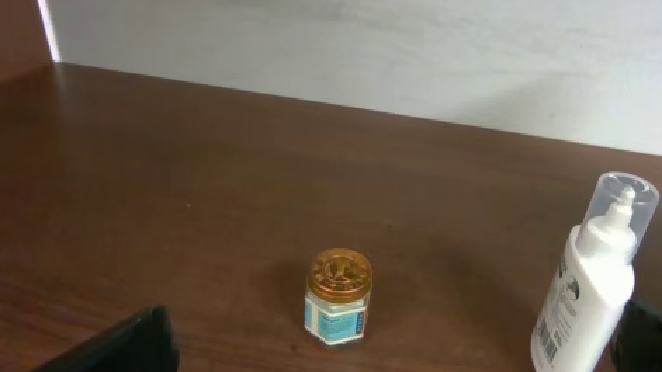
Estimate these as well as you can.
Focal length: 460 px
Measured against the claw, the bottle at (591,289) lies right.
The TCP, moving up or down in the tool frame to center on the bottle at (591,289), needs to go 9 centimeters down.
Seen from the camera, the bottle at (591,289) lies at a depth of 23 centimeters.
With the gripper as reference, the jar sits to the left.
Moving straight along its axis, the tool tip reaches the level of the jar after 15 centimeters.
